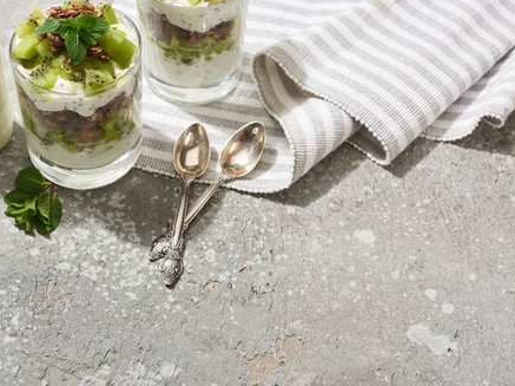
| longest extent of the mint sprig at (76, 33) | 4.0 cm |
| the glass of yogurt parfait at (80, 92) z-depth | 70.1 cm |
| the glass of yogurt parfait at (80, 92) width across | 7.2 cm |
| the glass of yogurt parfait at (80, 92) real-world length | 11.1 cm |
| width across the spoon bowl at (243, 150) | 2.4 cm |
